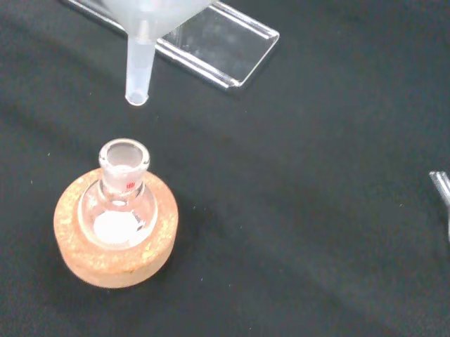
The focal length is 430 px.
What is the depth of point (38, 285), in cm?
28.1
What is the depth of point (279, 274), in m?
0.32
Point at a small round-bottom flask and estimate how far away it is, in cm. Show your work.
Position in the image: (117, 208)
Endpoints: (79, 200), (150, 189)
Span in pixels = √((150 − 79)² + (200 − 189)²) = 72 px
Real span ≈ 4.4 cm
Distance = focal length × real span ÷ span in pixels = 430 × 4.4 ÷ 72 = 26.3 cm
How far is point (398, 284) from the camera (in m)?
0.33
